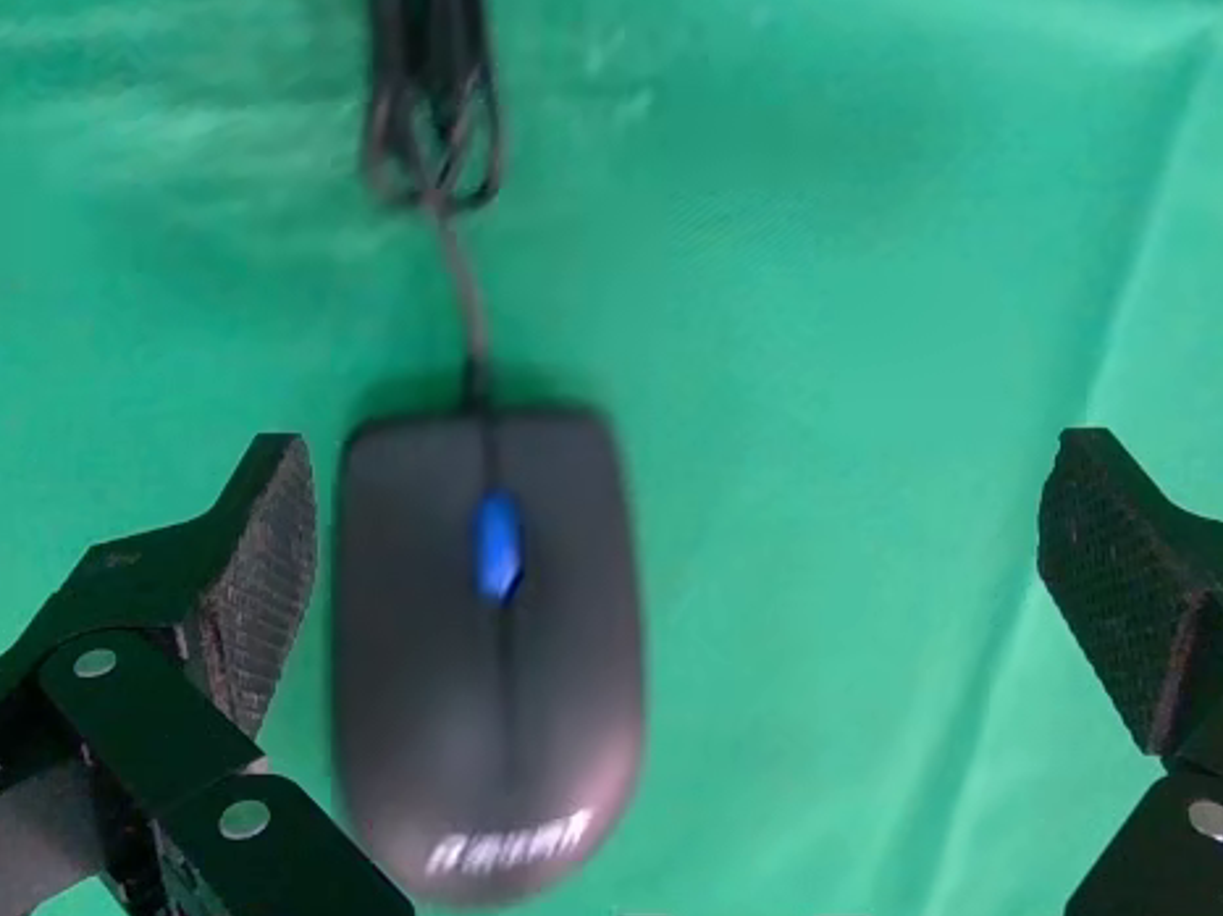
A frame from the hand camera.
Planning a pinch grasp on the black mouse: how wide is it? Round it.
Around 5 cm
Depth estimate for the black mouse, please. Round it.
Around 19 cm
